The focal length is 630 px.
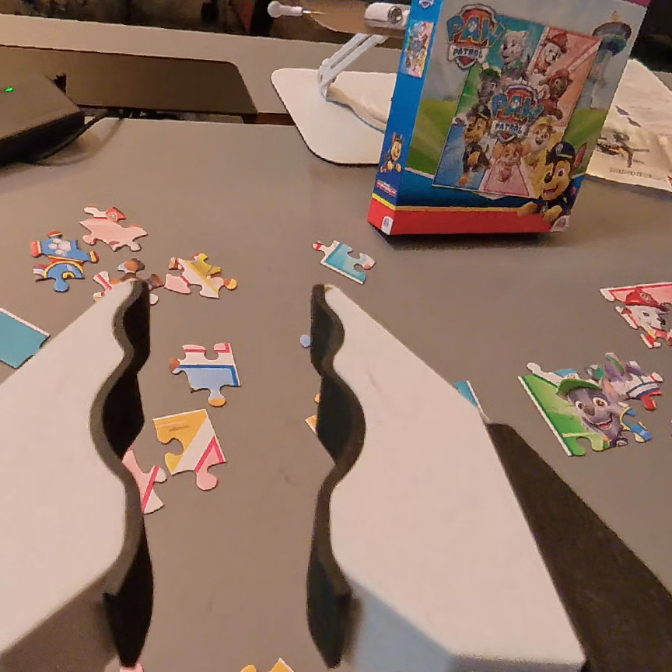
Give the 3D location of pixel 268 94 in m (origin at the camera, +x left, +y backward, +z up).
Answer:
(0.077, -0.652, 0.247)

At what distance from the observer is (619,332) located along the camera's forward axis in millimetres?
560

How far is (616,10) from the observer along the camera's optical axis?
1.701 feet

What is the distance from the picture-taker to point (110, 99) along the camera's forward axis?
0.56m

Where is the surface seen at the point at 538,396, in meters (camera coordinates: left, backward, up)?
(-0.139, -0.480, -0.045)

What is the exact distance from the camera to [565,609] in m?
0.07

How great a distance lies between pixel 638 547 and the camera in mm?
417

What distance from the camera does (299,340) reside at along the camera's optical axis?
0.44 meters

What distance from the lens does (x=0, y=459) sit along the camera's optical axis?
80mm

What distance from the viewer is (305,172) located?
22.81 inches

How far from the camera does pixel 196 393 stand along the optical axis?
38.3 cm
